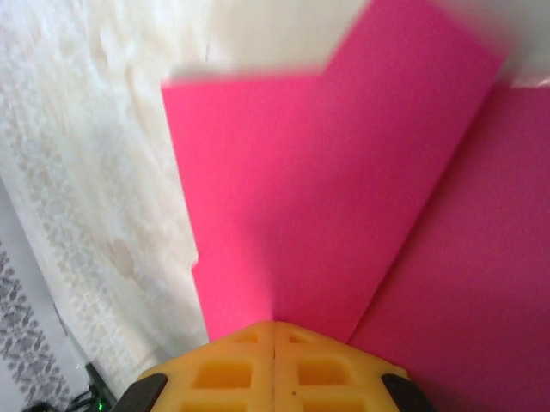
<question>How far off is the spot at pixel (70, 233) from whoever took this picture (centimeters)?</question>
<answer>26cm</answer>
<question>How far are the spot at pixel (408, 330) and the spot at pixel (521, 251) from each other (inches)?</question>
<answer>1in</answer>
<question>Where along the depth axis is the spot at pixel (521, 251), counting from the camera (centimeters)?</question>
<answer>5cm</answer>
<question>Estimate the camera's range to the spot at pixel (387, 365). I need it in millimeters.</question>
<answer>66mm</answer>
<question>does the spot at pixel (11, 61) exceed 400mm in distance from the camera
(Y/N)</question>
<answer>N</answer>
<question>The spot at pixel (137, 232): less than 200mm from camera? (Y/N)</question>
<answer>Y</answer>
